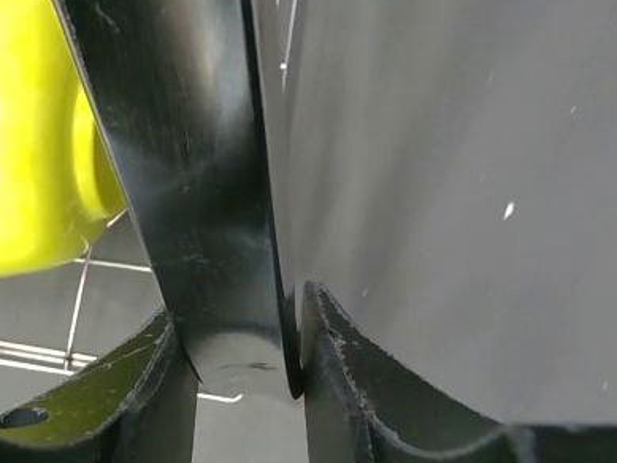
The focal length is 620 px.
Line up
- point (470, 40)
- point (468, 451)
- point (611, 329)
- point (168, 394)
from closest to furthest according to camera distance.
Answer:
point (468, 451) < point (168, 394) < point (611, 329) < point (470, 40)

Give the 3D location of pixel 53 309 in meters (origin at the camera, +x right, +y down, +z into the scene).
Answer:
(-0.117, 0.036, 0.278)

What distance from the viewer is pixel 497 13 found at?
27.9 cm

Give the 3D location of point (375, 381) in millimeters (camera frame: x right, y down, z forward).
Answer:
(9, 21, 90)

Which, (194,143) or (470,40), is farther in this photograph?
(470,40)

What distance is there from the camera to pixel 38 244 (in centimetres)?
16.2

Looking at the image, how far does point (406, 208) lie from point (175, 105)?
0.208 m

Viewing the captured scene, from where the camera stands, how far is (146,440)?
0.236ft

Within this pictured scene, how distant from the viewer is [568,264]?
10.32 inches

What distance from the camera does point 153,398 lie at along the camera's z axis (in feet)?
0.268

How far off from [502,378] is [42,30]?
212mm

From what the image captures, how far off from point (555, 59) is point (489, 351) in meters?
0.129

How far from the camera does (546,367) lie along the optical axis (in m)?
0.258

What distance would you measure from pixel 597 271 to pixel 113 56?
0.792ft

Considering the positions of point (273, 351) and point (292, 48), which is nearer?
point (273, 351)

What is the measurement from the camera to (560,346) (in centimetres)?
25.8

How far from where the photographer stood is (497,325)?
0.857ft

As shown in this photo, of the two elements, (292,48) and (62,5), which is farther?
(292,48)

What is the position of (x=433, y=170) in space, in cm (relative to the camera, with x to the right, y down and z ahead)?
(5.4, -2.7, 27.2)

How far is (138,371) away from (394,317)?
18.5cm

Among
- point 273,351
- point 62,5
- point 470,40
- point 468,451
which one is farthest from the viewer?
point 470,40

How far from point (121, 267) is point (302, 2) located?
0.488 feet

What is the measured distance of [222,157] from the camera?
0.253ft
